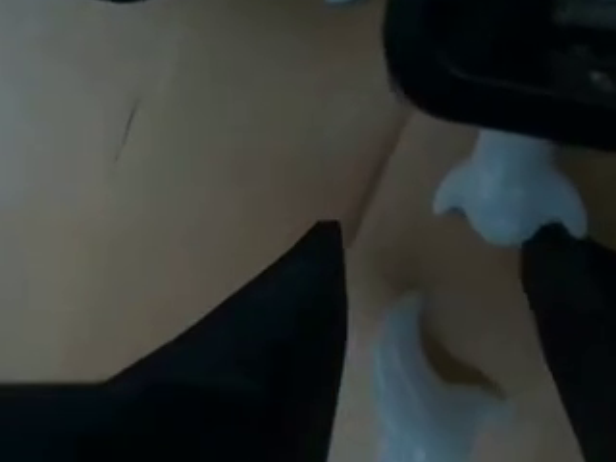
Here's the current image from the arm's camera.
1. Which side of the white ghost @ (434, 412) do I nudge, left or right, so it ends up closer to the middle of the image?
Right.
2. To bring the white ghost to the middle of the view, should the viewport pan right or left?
Right.
